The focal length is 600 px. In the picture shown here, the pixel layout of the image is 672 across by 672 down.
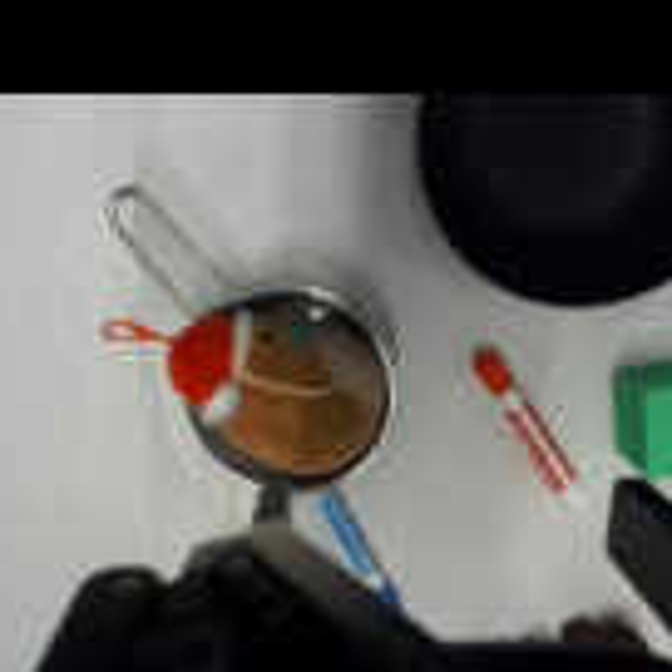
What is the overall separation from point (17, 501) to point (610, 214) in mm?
456

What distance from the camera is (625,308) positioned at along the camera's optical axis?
15.15 inches

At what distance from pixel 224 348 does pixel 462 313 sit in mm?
158

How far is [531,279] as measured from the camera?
0.344 metres

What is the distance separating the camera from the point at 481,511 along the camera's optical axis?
41.3 cm

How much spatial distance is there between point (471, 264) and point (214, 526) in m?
0.262

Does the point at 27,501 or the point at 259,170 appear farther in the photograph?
the point at 27,501

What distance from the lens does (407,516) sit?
41.7 cm

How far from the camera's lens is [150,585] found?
0.315 ft

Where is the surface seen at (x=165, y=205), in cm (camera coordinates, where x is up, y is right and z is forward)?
(8.2, -10.9, 39.5)

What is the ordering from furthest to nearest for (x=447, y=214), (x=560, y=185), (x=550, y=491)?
(x=550, y=491), (x=560, y=185), (x=447, y=214)

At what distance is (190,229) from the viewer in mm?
396

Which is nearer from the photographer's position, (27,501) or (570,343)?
(570,343)

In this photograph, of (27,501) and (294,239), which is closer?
(294,239)

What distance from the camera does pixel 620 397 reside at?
0.378 m

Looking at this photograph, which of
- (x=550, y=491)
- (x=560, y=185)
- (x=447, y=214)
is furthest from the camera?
(x=550, y=491)

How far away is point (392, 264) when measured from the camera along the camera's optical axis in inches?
15.34

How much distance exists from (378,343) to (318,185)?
0.109 metres

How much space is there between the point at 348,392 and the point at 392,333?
3.32 inches

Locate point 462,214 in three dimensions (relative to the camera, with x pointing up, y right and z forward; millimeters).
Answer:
(69, 73, 357)

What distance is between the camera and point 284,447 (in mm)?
326

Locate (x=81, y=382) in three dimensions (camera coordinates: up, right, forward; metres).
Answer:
(-0.034, -0.179, 0.419)

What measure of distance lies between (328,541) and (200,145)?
281 mm
